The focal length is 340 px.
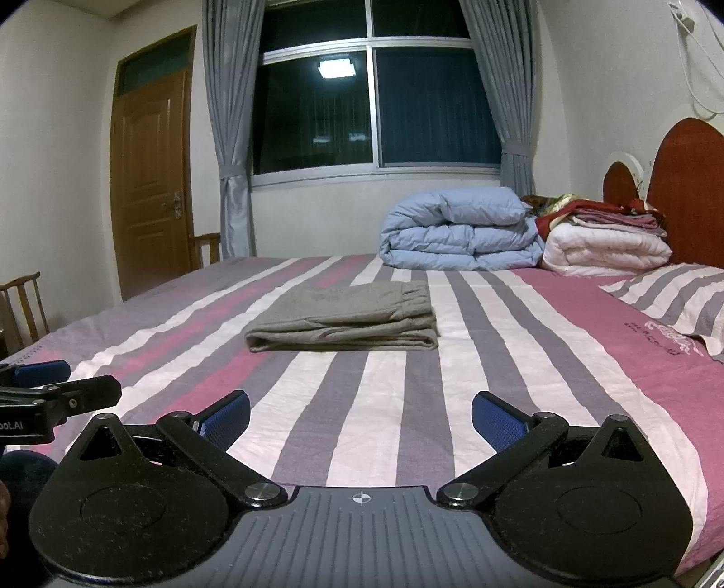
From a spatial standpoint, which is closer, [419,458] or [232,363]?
[419,458]

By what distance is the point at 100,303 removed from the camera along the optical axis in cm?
201.4

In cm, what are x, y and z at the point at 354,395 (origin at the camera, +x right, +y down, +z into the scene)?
(-1.0, 9.2, 35.8)

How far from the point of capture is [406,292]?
1.825 ft

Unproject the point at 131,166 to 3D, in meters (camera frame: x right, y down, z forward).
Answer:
(-1.712, -1.073, 1.872)

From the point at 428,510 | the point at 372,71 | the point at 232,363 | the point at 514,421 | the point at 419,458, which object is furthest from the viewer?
the point at 372,71

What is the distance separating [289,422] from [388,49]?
2.23m

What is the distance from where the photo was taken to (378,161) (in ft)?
6.12

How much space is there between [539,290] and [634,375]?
1.420 feet

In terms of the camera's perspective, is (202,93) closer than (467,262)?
No

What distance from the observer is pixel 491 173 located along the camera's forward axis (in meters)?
1.81

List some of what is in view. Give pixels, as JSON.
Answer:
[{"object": "red scalloped headboard", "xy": [688, 180]}]

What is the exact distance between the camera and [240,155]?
5.810ft

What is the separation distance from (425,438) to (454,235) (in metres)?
0.86

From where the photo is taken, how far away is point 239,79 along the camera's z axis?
1.59m

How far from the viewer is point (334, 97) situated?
178.6 centimetres

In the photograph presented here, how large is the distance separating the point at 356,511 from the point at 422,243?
1.04 m

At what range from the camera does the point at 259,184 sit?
1.96 m
